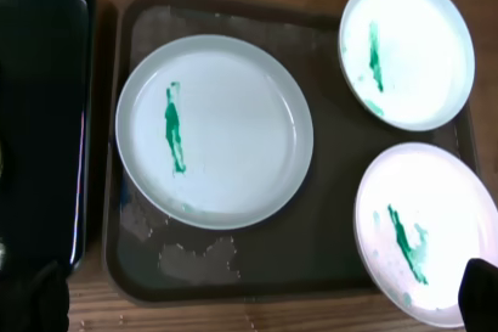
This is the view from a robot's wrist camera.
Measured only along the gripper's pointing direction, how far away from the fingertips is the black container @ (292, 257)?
220 mm

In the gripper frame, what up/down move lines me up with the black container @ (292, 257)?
194 mm down

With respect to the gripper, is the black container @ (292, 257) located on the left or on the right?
right

